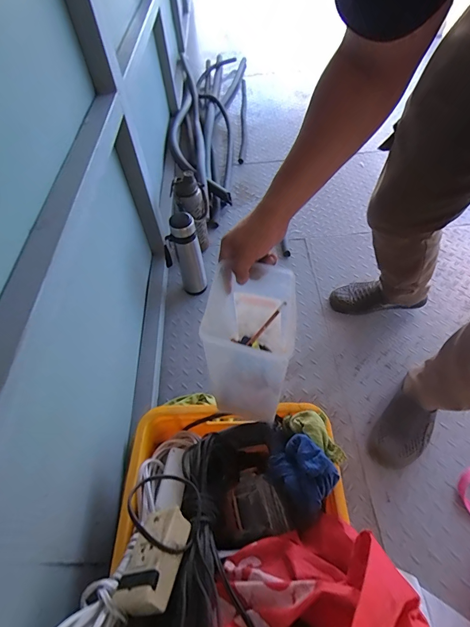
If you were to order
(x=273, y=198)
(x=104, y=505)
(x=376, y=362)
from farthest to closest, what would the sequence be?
(x=376, y=362), (x=104, y=505), (x=273, y=198)

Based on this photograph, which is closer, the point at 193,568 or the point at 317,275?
the point at 193,568

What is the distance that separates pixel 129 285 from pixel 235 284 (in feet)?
1.508

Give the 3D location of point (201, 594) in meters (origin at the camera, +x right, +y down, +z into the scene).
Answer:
(-0.041, 0.345, 0.439)

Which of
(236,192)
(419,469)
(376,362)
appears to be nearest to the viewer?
(419,469)

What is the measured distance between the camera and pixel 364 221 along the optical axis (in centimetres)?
120.7

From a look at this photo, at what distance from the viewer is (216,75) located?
1816mm

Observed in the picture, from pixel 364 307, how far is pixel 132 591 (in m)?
0.846

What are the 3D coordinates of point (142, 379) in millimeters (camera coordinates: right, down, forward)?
(-234, 165, 884)

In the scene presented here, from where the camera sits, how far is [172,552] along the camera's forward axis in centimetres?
46.5

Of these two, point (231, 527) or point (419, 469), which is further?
point (419, 469)

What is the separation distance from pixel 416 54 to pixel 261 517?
2.233ft

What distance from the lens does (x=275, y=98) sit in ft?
5.517

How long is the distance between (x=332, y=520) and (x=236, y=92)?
192.8 cm

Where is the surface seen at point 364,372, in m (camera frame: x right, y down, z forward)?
(0.349, 0.155, 0.921)

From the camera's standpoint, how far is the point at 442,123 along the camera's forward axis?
1.676ft

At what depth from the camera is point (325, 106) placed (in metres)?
0.421

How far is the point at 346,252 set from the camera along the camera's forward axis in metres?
1.150

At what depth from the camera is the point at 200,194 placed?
1.026 metres

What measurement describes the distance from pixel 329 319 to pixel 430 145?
1.822 ft

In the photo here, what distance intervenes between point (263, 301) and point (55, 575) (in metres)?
0.470

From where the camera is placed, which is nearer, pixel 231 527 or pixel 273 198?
pixel 273 198

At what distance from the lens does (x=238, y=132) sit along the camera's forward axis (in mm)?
1540
